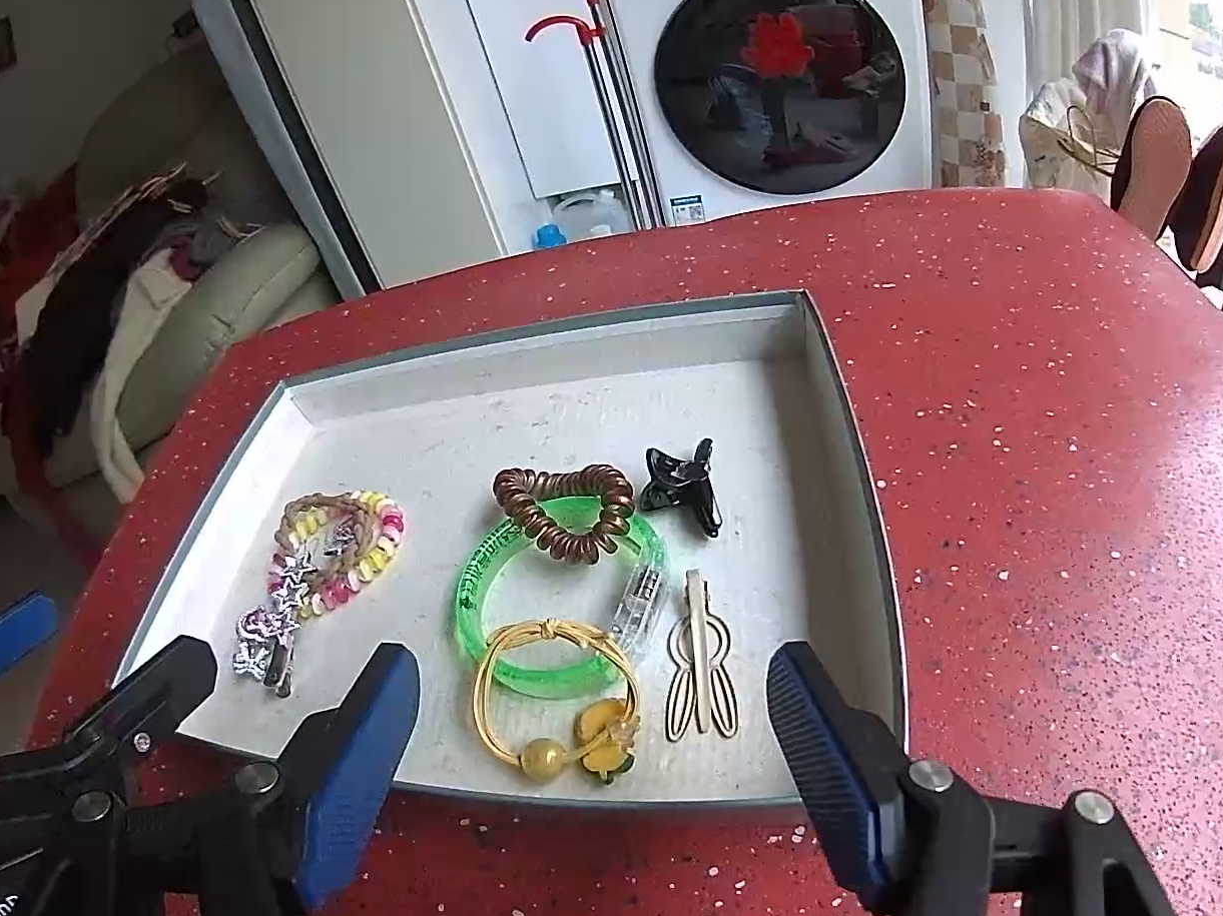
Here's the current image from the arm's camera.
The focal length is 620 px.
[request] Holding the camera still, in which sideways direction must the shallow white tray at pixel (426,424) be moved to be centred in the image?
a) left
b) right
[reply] b
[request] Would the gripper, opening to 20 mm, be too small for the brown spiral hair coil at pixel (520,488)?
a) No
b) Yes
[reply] b
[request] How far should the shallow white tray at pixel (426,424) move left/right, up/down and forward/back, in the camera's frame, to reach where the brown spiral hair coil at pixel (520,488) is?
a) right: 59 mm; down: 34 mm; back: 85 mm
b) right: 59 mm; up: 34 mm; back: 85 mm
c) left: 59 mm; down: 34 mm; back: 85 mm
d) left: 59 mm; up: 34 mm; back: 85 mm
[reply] a
